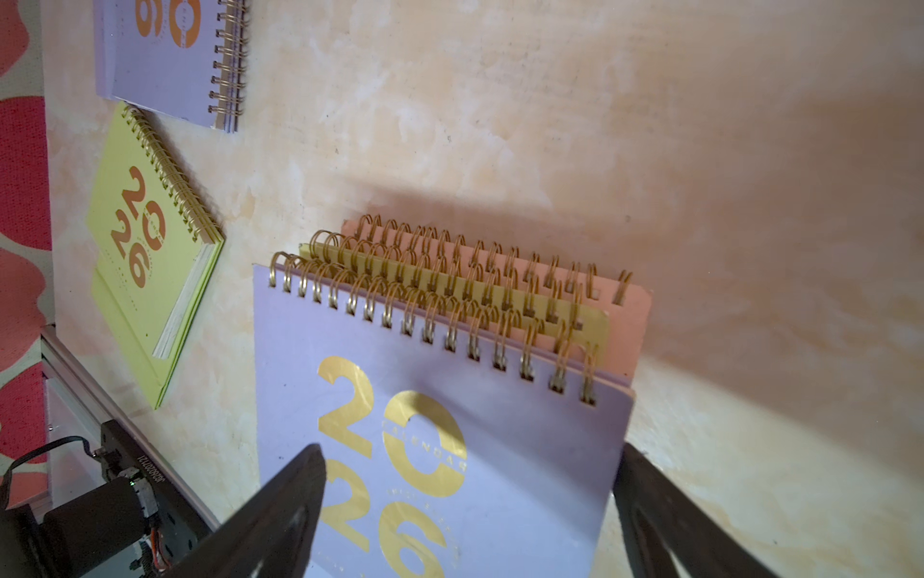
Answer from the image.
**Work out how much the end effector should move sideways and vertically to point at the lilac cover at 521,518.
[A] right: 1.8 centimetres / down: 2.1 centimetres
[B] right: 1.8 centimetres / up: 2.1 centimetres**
A

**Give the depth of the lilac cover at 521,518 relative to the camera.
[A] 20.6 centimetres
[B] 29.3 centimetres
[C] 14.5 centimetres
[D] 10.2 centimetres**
D

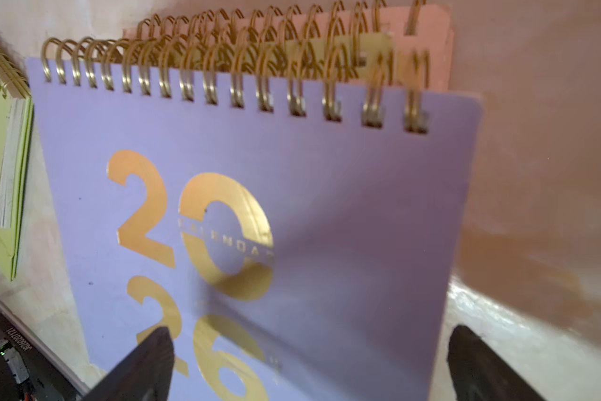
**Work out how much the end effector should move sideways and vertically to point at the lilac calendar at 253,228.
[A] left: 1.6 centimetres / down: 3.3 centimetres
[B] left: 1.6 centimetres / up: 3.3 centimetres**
B

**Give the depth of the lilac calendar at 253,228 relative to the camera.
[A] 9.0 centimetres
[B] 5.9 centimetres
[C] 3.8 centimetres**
A

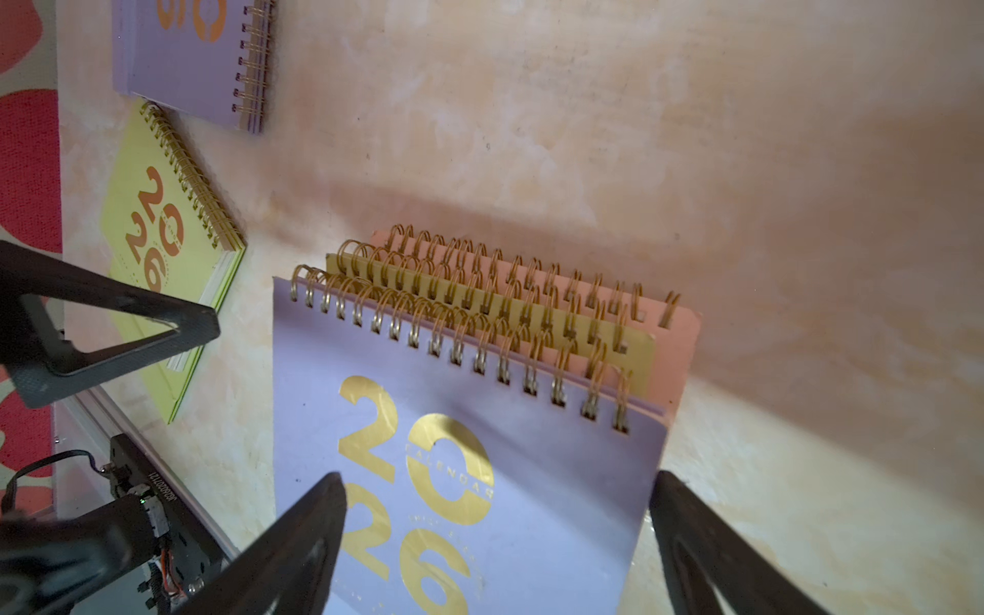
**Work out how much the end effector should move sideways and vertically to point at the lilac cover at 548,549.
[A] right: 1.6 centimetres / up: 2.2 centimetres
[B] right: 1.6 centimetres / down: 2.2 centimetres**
B

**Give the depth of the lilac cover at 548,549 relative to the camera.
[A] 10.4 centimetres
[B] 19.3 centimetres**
A

